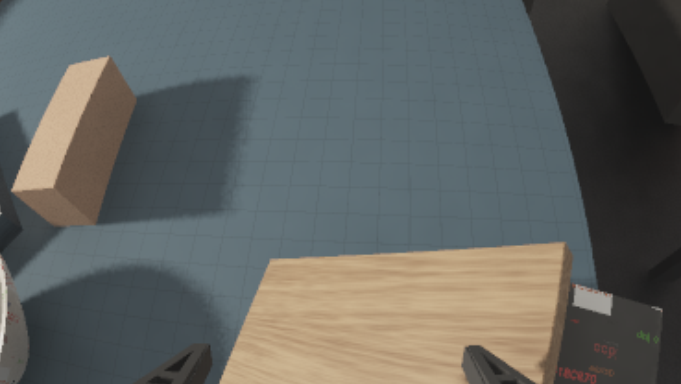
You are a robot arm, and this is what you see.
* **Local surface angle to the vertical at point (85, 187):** 0°
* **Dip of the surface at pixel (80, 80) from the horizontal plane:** 0°
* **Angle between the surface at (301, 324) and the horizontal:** 40°
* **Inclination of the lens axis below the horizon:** 59°
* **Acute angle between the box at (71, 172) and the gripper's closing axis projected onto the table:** 89°
